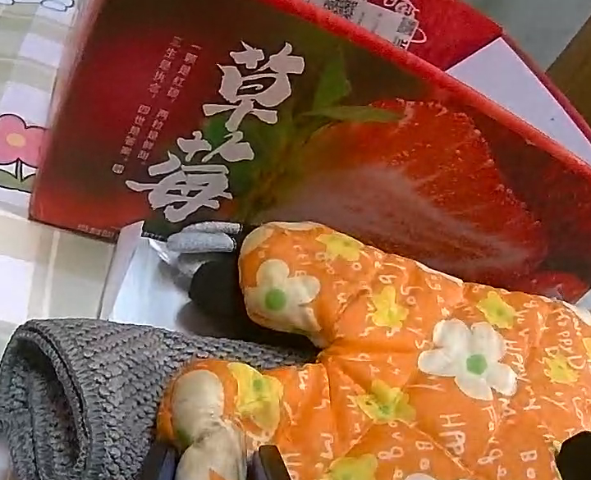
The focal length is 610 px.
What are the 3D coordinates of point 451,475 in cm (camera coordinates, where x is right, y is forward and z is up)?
(4.8, 16.9, -6.8)

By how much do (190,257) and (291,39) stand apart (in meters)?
0.09

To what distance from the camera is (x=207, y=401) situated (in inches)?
5.85

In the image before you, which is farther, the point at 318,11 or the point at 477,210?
the point at 477,210

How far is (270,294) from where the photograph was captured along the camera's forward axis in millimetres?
206

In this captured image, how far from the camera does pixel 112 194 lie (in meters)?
0.24

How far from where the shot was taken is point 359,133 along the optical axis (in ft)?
0.78

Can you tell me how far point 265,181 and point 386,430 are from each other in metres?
0.11

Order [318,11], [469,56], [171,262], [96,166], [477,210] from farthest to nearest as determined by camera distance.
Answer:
[469,56] → [477,210] → [171,262] → [96,166] → [318,11]

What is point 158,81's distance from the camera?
208mm

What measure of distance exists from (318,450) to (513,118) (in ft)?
0.53

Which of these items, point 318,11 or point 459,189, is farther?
point 459,189

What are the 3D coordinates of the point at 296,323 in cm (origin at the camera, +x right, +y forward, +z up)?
(0.1, 20.5, -2.8)

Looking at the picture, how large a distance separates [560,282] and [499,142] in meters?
0.12

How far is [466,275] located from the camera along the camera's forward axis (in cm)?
31.1

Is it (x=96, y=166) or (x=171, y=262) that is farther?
(x=171, y=262)

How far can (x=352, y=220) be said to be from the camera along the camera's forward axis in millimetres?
270

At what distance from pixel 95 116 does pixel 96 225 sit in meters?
0.06

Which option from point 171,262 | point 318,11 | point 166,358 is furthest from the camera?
point 171,262

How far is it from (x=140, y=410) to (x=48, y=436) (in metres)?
0.03

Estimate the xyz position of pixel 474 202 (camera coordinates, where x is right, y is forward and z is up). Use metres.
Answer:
(0.082, 0.273, 0.018)

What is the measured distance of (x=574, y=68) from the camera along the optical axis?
2.609 ft

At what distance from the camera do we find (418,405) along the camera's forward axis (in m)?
0.19
